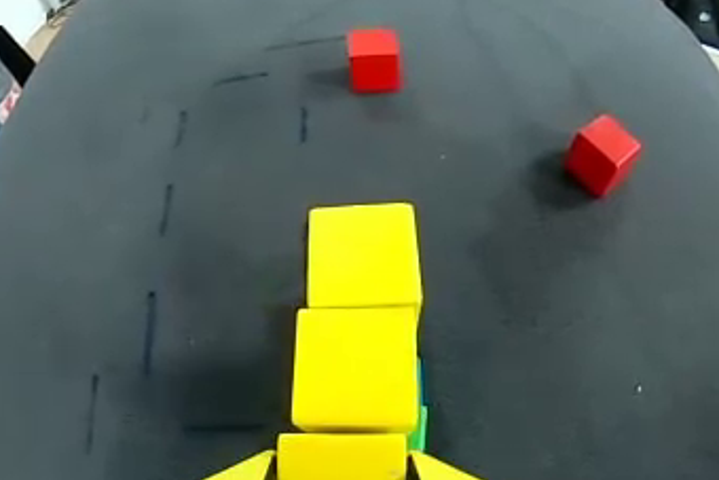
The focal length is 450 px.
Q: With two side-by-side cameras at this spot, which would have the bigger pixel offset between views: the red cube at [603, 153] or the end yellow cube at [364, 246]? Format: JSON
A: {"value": "the end yellow cube"}
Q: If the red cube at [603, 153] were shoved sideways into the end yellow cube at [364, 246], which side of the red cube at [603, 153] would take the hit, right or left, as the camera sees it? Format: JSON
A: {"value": "left"}
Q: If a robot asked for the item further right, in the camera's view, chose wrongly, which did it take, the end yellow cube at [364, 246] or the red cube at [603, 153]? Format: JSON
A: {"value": "the end yellow cube"}
